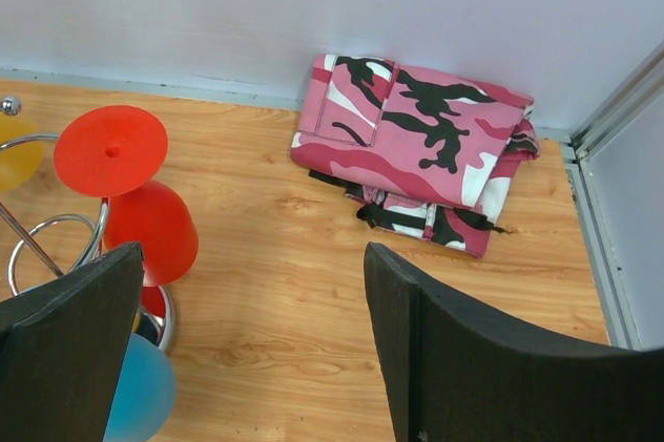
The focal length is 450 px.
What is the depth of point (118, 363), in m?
0.127
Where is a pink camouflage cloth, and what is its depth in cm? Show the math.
Position in the image: (417, 135)
Endpoints: (301, 117), (511, 178)
Span in the image = sqrt((511 - 301)^2 + (178 - 117)^2) = 219 px
Actual span: about 26.0 cm
Distance = focal length * actual span / span in the image = 450 * 26.0 / 219 = 53.4 cm
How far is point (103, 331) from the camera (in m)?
0.115
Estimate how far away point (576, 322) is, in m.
0.495
